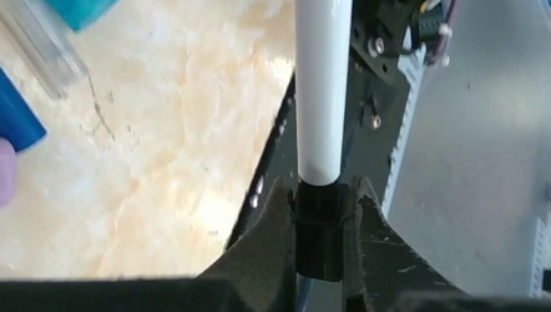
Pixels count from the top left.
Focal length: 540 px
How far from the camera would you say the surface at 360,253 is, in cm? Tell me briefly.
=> Roughly 8.9 centimeters from the viewpoint.
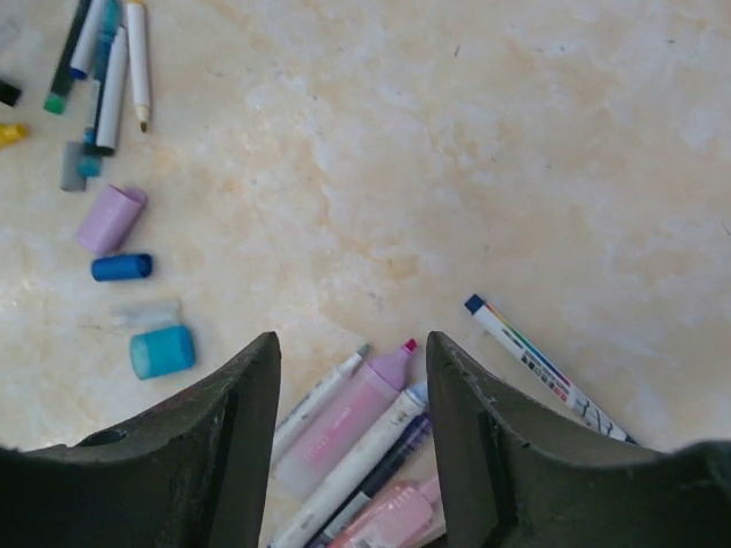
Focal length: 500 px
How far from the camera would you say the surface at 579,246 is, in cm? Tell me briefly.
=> Roughly 25.7 centimeters from the viewpoint.
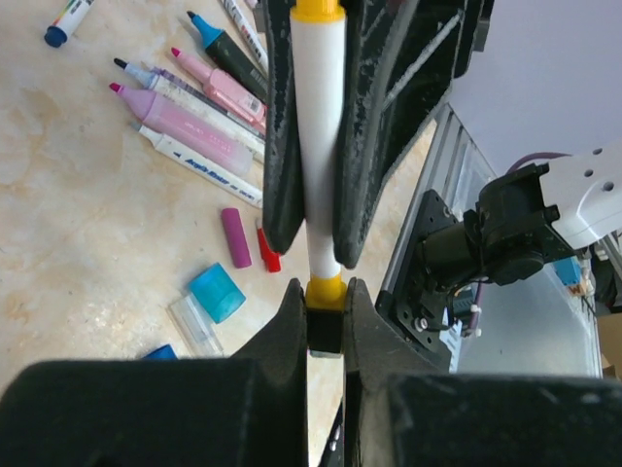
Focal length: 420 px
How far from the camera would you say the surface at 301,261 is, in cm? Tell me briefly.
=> Roughly 33.9 centimeters from the viewpoint.
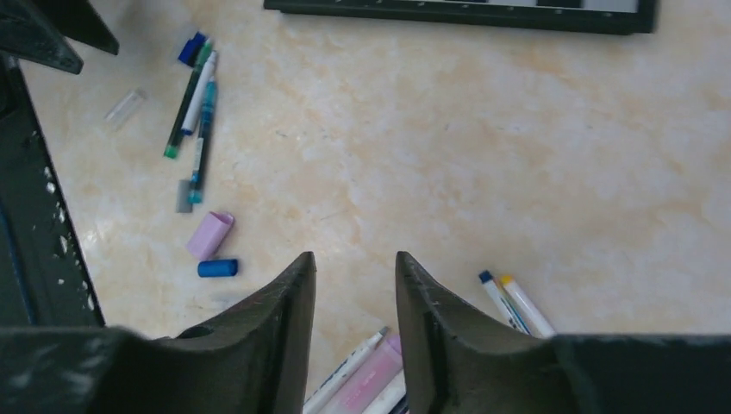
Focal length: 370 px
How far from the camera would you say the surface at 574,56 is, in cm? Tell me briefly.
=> Roughly 30.2 centimeters from the viewpoint.
